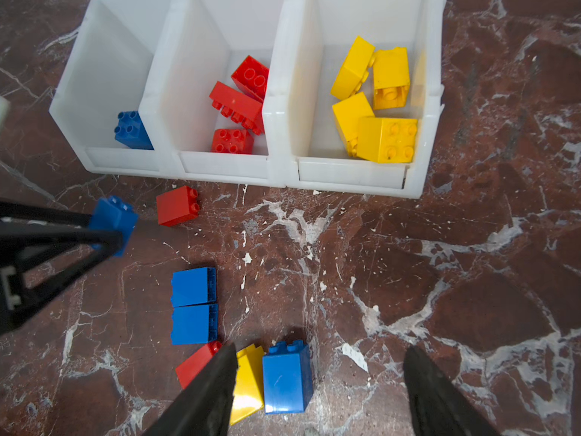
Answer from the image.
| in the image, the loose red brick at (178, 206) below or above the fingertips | Above |
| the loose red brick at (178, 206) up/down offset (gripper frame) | Down 0.03 meters |
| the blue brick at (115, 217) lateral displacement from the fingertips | Left 0.17 meters |
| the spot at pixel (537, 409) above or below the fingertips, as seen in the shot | Below |
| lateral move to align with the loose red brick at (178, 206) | Left 0.15 meters |
